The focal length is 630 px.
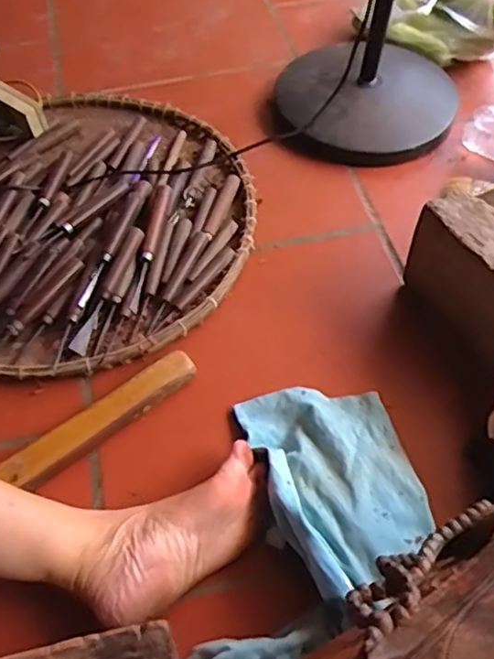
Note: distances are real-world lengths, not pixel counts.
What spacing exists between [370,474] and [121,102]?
2.390ft

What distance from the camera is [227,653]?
0.524 m

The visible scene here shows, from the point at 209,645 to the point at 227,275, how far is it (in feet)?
1.378

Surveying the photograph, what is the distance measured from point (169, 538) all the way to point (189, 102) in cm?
75.8

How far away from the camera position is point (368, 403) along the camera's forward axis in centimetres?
69.3

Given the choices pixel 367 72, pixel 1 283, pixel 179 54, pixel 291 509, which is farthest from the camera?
pixel 179 54

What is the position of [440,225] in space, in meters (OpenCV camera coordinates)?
(0.203, -0.110, 0.682)

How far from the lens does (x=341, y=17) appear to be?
3.672 ft

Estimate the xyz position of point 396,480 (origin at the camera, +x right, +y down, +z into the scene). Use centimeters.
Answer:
(14.1, 14.3, 61.1)

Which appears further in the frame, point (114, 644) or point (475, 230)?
point (475, 230)

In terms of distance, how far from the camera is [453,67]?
1.074m

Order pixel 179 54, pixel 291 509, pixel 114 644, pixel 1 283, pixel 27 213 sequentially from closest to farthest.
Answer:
pixel 114 644, pixel 291 509, pixel 1 283, pixel 27 213, pixel 179 54

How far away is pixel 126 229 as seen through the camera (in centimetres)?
79.6

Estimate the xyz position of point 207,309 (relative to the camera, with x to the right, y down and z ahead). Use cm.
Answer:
(-4.9, -2.4, 75.9)

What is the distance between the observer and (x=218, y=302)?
766 mm

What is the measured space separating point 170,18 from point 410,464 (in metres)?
0.913

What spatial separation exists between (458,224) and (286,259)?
8.81 inches

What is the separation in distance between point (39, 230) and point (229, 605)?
0.521m

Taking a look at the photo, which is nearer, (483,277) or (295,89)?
(483,277)

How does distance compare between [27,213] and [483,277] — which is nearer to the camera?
[483,277]

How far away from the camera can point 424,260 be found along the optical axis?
2.363ft

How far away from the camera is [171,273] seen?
792 mm

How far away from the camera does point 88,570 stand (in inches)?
21.19
